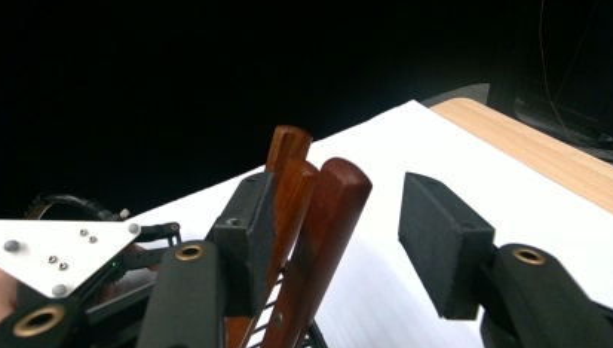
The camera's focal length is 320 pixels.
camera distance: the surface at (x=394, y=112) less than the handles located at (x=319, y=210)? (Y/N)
N
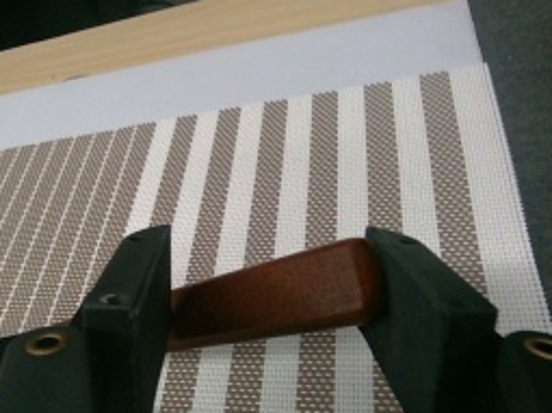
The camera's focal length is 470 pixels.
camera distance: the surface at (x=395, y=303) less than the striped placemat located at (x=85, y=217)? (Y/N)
Y
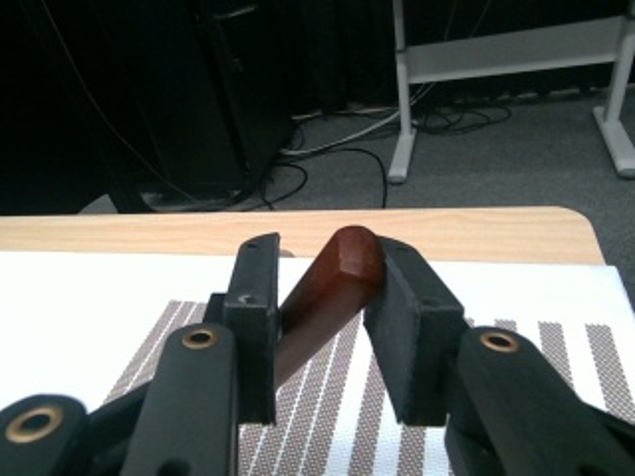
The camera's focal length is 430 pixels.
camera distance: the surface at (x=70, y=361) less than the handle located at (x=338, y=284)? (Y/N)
N
